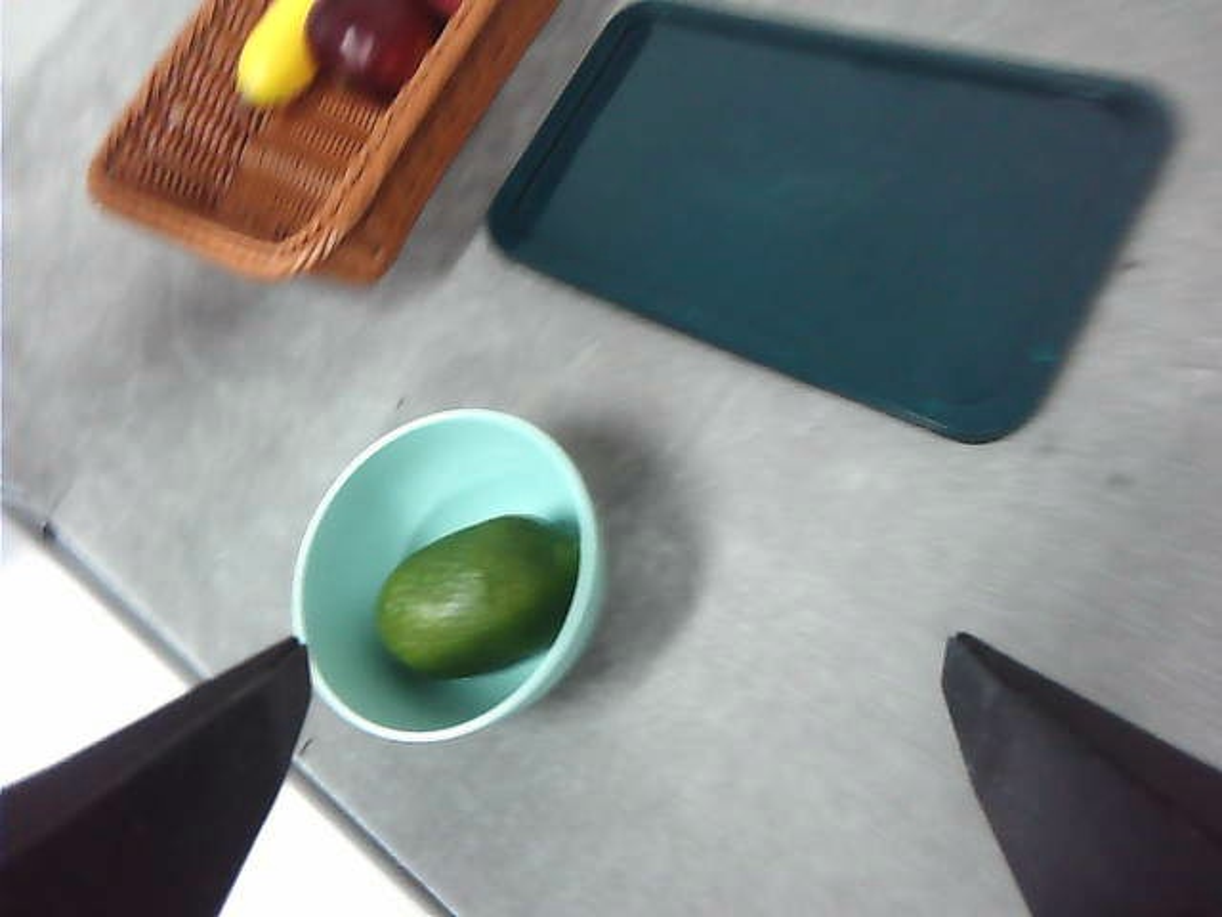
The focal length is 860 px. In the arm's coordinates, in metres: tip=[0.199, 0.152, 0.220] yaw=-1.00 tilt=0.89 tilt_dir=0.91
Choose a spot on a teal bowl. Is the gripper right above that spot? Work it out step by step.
Teal bowl: at (455, 469)
Spot straight below the gripper: (847, 786)
Offset right in the image ≈ -0.136 m
Offset up in the image ≈ 0.118 m
Image right, in the arm's axes = (cos(yaw), sin(yaw)) = (cos(-1.00), sin(-1.00)) = (0.540, -0.841)
Image up, in the arm's axes = (-sin(yaw), cos(yaw)) = (0.841, 0.540)
Move = offset right × image right + offset up × image up = -0.136 × (0.540, -0.841) + 0.118 × (0.841, 0.540) = (0.026, 0.178) m
Goal = tip + move = (0.199, 0.152) + (0.026, 0.178) = (0.225, 0.330) m
Length of the move = √(0.026² + 0.178²) = 0.180 m
Lined up (within 0.02 m)? 0.180 ≥ 0.02, so no
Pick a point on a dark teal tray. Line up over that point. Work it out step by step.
Dark teal tray: at (884, 220)
Spot straight below the gripper: (847, 786)
Offset right in the image ≈ 0.039 m
Offset up in the image ≈ 0.215 m
Image right, in the arm's axes = (cos(yaw), sin(yaw)) = (cos(-1.00), sin(-1.00)) = (0.540, -0.841)
Image up, in the arm's axes = (-sin(yaw), cos(yaw)) = (0.841, 0.540)
Move = offset right × image right + offset up × image up = 0.039 × (0.540, -0.841) + 0.215 × (0.841, 0.540) = (0.202, 0.083) m
Goal = tip + move = (0.199, 0.152) + (0.202, 0.083) = (0.401, 0.235) m
Length of the move = √(0.202² + 0.083²) = 0.218 m
Already lined up (within 0.02 m)? 0.218 ≥ 0.02, so no
